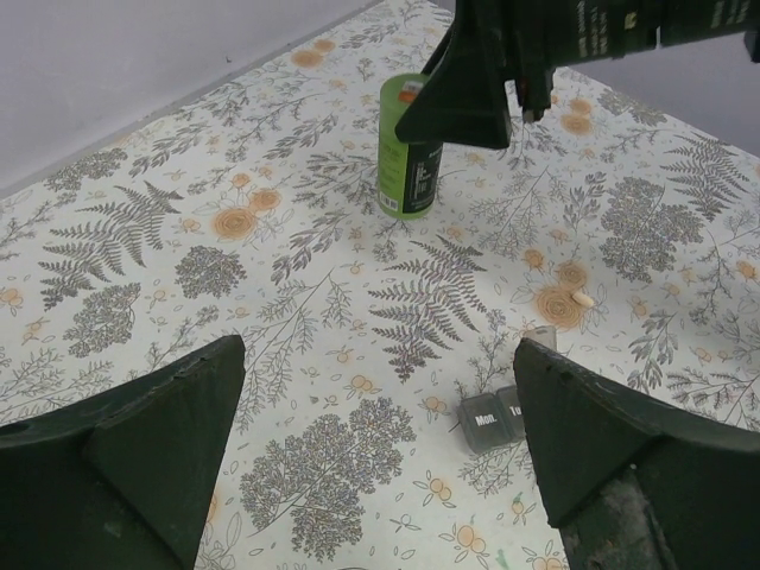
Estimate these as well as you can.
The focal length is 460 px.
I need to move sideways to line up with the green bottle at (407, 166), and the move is 20 mm right.
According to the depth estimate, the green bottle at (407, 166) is 346 mm from the camera.
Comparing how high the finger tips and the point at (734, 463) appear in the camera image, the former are higher.
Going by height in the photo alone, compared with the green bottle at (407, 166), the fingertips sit lower.
